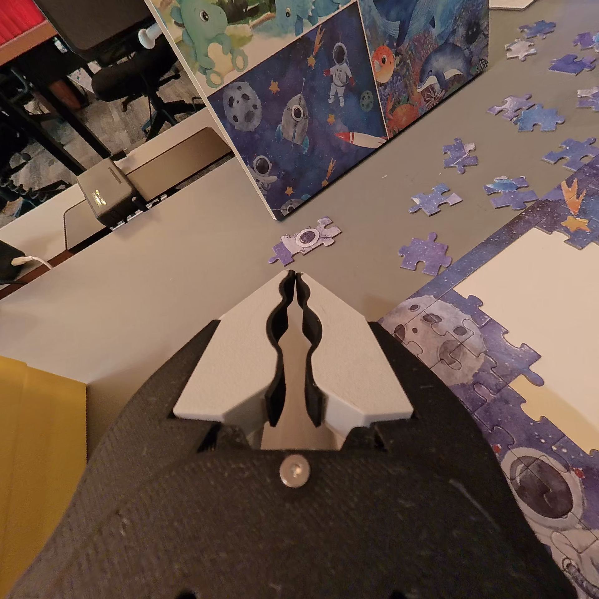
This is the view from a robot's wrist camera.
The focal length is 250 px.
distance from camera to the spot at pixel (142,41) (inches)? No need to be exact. About 8 inches.
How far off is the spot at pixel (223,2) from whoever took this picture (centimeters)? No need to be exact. About 17 centimeters.
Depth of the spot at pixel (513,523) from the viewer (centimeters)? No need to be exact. About 5 centimeters.
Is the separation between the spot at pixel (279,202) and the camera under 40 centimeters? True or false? True.
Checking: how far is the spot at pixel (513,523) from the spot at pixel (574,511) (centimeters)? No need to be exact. About 13 centimeters.
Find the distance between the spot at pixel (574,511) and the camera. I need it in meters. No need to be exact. About 0.12 meters.
